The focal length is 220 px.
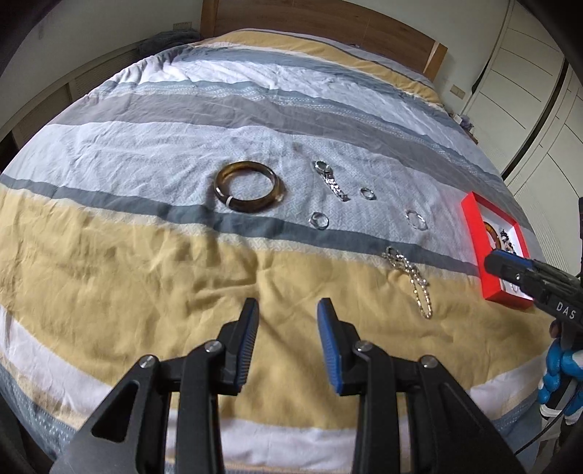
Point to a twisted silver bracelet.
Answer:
[415,219]

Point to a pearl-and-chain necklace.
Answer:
[414, 280]

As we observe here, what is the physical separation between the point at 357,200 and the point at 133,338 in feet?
0.941

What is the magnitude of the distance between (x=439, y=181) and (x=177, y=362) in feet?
1.587

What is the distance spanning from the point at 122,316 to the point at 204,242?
10.5 cm

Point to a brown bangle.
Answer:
(249, 186)

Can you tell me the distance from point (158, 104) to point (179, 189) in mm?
303

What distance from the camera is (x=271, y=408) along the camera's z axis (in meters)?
0.135

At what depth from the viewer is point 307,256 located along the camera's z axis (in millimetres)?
216

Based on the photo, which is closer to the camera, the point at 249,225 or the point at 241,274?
the point at 241,274

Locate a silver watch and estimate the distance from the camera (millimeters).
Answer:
(331,180), 284 millimeters

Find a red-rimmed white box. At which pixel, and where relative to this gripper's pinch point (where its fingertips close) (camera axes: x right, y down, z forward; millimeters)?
(473, 233), offset (322, -56, 160)

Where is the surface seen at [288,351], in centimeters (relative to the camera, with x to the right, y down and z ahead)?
(-0.1, 8.1, 15.9)

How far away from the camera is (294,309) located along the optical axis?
184 millimetres

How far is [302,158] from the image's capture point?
291 millimetres

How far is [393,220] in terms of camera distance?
0.265 meters

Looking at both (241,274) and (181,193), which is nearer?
(241,274)

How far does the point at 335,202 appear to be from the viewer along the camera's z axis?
0.856ft

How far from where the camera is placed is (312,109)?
41.2 cm

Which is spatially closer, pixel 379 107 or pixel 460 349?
pixel 460 349

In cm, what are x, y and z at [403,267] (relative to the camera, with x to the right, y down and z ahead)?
(12.9, 2.5, 22.8)

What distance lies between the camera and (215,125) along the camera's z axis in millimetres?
315
